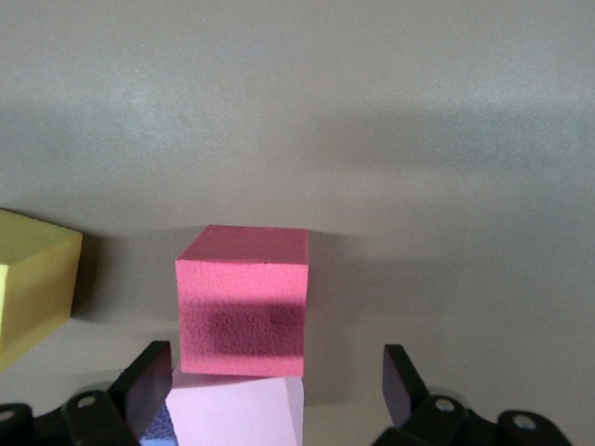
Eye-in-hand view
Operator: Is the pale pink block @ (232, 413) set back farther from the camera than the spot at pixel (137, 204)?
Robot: Nope.
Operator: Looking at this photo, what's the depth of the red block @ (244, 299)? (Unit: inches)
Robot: 6.6 in.
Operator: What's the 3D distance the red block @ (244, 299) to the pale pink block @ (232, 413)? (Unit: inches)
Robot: 2.6 in.
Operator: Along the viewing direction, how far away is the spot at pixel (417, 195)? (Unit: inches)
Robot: 8.3 in.
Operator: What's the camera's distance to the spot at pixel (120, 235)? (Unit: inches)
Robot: 8.8 in.
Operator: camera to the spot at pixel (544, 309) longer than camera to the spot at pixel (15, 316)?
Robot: Yep.
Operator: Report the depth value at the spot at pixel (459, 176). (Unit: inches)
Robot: 8.2 in.
